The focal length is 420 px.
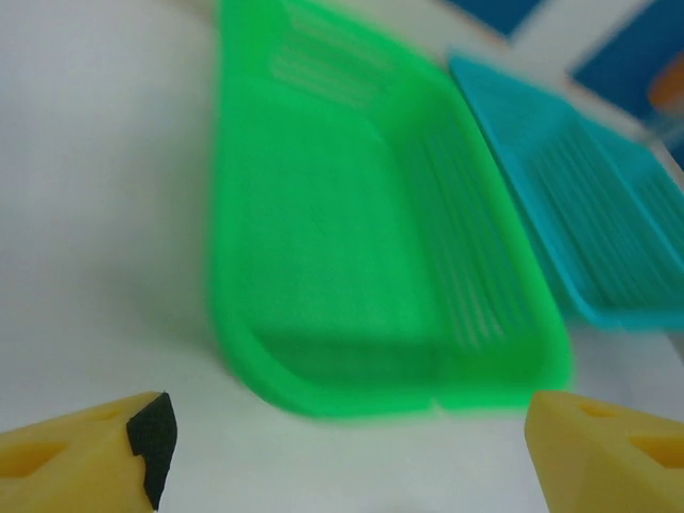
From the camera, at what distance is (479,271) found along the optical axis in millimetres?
359

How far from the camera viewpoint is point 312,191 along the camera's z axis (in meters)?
0.380

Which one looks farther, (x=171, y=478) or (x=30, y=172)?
(x=30, y=172)

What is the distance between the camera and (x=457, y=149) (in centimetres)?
41.0

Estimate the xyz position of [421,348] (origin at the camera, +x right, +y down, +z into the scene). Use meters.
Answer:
(0.067, 0.078, 0.354)

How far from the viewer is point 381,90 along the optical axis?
46.0cm

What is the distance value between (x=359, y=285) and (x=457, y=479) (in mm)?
165

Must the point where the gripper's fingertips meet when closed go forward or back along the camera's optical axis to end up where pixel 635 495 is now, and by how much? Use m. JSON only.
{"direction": "back", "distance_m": 0.033}

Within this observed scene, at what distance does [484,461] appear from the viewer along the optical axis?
0.336 metres

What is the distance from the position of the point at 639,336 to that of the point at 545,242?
37.3cm

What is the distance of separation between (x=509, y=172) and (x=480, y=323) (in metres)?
0.142

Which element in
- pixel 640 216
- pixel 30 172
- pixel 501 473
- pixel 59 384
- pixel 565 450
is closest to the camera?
pixel 565 450

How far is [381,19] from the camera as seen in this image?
50.0 centimetres

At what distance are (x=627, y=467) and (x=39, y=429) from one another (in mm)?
97

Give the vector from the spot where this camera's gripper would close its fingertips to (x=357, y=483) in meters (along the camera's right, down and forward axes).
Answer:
(0.008, 0.114, 0.179)

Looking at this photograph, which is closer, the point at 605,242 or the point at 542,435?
the point at 542,435

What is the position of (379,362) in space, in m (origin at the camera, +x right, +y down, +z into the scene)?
(0.029, 0.083, 0.325)

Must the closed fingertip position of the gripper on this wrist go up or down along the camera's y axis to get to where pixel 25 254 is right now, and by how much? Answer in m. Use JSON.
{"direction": "up", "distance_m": 0.035}

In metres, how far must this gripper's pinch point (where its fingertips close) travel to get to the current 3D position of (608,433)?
0.049

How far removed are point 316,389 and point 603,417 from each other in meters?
0.127

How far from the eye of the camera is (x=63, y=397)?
21.5 centimetres

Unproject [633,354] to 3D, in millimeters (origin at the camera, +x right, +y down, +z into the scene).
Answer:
(387, 131, 553)

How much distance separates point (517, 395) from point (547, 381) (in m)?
0.039

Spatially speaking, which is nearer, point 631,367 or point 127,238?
point 127,238

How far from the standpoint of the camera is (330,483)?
10.38 inches

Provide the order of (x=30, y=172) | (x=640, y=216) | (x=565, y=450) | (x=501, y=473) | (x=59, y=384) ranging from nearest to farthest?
(x=565, y=450) < (x=59, y=384) < (x=30, y=172) < (x=501, y=473) < (x=640, y=216)

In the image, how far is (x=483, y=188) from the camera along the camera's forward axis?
0.378 meters
